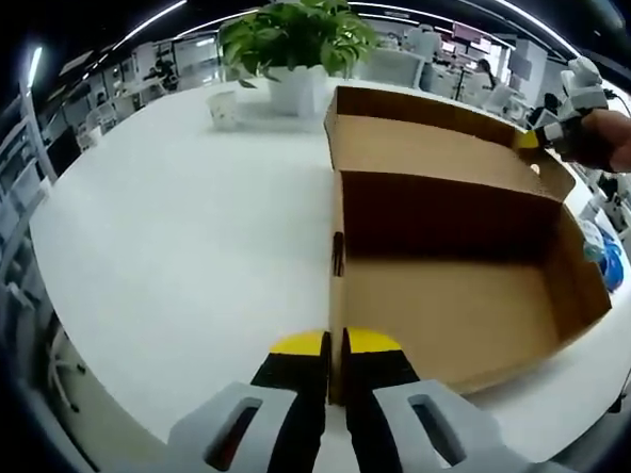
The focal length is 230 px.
> How far is the surface at <381, 345> from me, looking through this camera? Report lengths in cm. No need to be exact. Number only.
8
> Looking at this photo, would you say the surface at <228, 201> is nearer to the camera than the surface at <344, 70>?
Yes
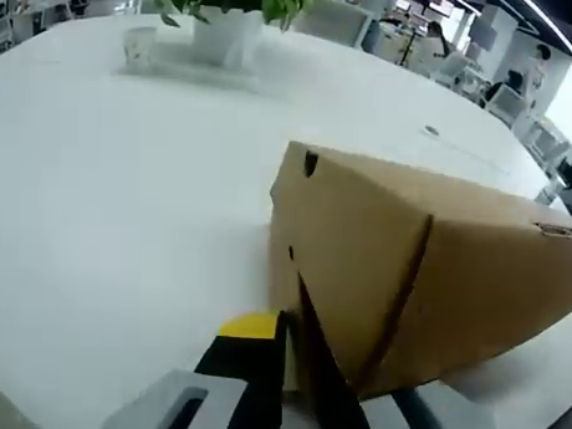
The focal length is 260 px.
> How far is the surface at <408, 37> from me, looking through this camera? Report lengths in cm. No need to be exact. Number only.
241
> Looking at this photo, would you say the surface at <195, 355> is nearer to the camera than the surface at <409, 41>?
Yes
